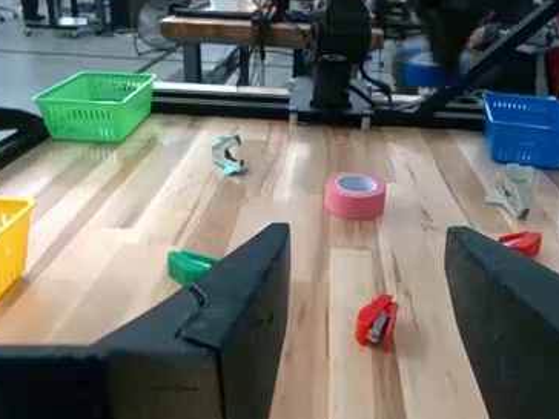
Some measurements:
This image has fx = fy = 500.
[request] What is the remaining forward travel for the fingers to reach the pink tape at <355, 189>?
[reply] approx. 37.7cm
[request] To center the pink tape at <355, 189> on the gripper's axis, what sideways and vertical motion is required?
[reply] right 1.8cm, down 13.7cm
